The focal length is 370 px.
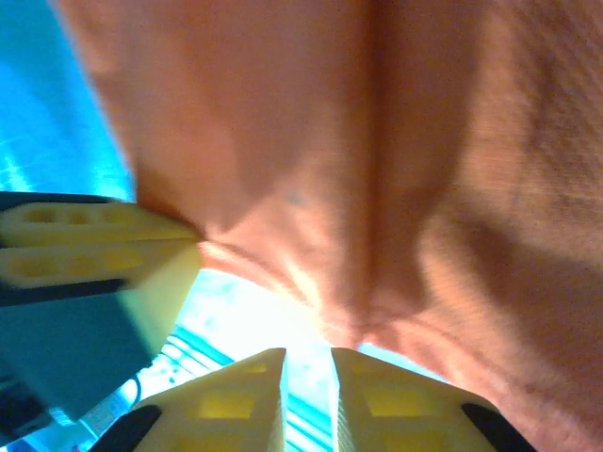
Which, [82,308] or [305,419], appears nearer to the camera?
[82,308]

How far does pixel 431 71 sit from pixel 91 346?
0.377 feet

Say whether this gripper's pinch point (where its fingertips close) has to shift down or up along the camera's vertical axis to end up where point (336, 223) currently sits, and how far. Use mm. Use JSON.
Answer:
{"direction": "up", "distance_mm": 36}

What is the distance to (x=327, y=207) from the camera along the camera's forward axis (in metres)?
0.103

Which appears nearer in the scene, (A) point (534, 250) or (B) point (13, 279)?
(A) point (534, 250)

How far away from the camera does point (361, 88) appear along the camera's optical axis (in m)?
0.080

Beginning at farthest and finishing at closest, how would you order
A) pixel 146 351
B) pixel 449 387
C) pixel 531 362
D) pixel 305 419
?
pixel 305 419 → pixel 146 351 → pixel 531 362 → pixel 449 387

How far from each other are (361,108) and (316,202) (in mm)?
31

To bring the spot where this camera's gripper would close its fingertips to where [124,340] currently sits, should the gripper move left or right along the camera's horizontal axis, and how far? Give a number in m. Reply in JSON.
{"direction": "left", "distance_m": 0.057}

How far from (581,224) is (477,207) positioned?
0.019 metres

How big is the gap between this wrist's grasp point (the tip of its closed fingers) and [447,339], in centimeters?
4.0

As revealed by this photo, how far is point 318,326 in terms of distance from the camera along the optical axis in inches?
5.33

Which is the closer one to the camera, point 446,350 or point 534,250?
point 534,250

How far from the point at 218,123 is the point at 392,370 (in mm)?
85

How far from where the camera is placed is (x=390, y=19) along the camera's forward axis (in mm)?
70

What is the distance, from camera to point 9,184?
1.111ft

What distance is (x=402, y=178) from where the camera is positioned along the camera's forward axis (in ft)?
0.289

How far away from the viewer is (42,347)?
100 mm

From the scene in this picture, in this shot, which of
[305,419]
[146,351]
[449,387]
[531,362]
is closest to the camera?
[449,387]

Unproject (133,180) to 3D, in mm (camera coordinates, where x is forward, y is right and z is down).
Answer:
(150, -69, -20)

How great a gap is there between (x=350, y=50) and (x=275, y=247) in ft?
0.230

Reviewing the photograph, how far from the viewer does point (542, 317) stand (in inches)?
3.26

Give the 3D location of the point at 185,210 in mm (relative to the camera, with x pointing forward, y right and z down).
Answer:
(144, -46, -8)

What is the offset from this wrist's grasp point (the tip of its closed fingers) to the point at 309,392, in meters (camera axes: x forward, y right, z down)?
(0.087, 0.002, 0.045)

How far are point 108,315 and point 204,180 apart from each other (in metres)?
0.054

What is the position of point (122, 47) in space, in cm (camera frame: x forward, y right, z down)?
(11.9, -5.9, -5.9)

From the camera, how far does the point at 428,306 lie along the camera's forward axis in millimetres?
102
